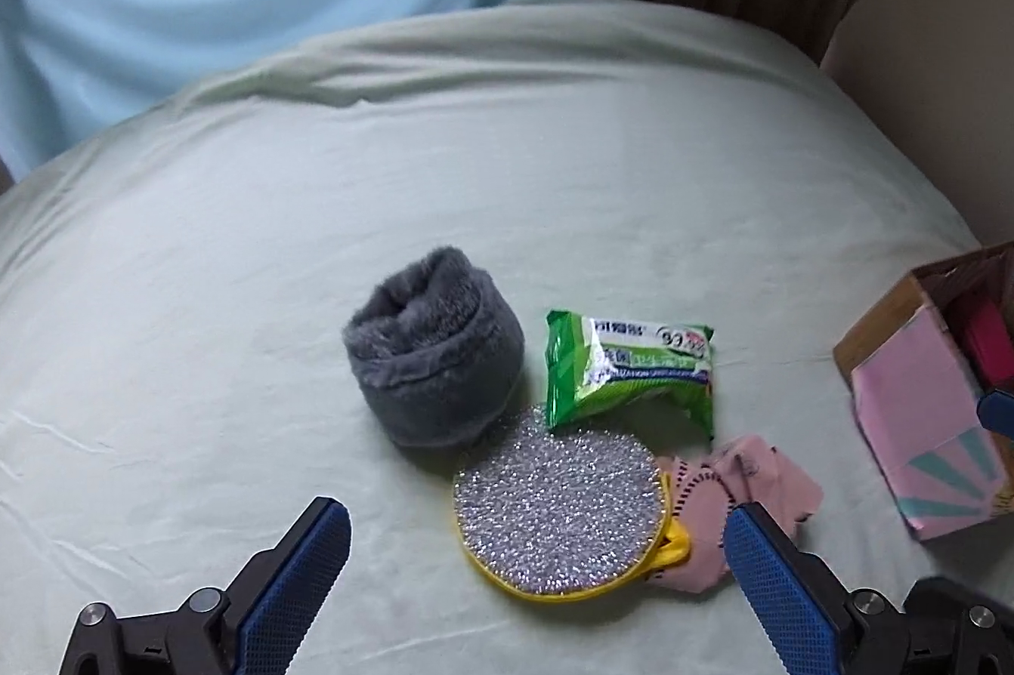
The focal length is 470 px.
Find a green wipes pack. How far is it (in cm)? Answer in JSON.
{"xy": [626, 365], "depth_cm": 22.9}
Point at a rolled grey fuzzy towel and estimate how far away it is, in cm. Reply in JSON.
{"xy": [434, 358], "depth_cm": 19.5}
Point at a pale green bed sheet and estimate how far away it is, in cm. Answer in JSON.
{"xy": [237, 290], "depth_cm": 26.6}
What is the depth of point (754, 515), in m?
0.093
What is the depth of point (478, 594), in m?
0.207
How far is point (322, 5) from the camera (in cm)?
52.5
